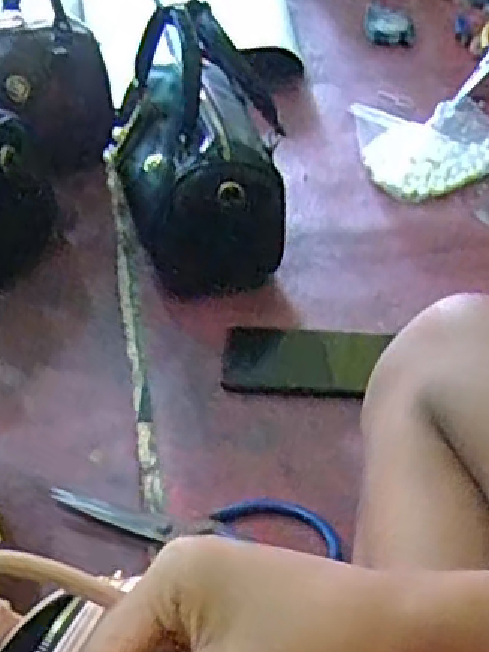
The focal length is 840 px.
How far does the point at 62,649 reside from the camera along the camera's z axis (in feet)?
1.31

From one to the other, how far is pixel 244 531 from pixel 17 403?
0.803 ft

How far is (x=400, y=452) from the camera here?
1.687ft

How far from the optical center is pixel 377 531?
1.670 feet

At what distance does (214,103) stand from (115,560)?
1.498 ft

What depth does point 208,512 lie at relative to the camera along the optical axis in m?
0.66

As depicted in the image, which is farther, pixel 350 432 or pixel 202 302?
pixel 202 302

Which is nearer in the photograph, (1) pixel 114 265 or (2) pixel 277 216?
(2) pixel 277 216

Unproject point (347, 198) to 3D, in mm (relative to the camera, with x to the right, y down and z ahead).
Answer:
(123, -148, 1004)

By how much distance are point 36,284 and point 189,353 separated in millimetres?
176

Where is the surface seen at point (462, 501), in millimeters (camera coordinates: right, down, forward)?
(133, 107, 496)

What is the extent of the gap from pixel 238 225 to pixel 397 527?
0.39 meters

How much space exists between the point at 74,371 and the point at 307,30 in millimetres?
820

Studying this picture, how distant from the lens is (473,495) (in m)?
0.50

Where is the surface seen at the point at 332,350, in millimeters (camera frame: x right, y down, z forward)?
(81, 23, 761)

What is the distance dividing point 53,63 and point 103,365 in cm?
38.3

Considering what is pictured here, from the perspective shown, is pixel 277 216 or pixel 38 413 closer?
pixel 38 413

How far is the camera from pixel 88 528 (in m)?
0.64

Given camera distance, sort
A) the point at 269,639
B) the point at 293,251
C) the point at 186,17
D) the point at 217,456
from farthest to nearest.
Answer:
the point at 293,251, the point at 186,17, the point at 217,456, the point at 269,639

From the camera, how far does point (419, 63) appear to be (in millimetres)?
1326

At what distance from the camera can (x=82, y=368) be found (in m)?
0.78

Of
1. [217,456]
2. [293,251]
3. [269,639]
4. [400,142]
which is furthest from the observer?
[400,142]

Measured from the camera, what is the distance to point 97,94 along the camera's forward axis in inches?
39.26
